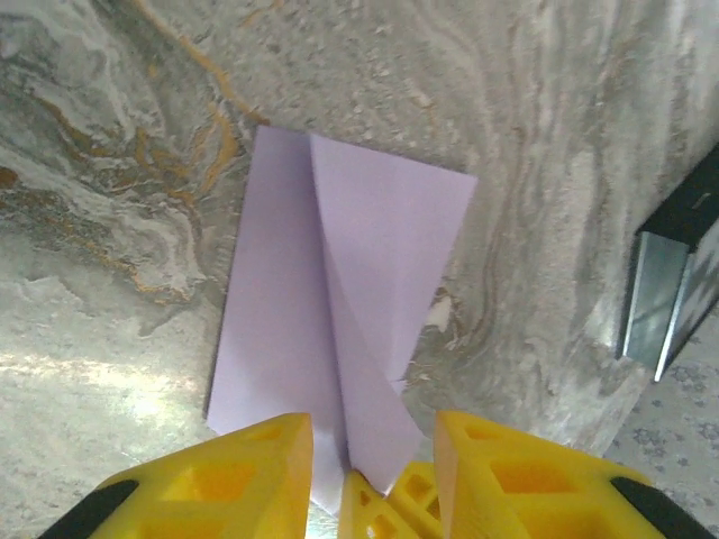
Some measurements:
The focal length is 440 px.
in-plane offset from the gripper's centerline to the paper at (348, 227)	left 0.3 in and up 0.7 in
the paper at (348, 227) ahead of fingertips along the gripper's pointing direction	3.1 in
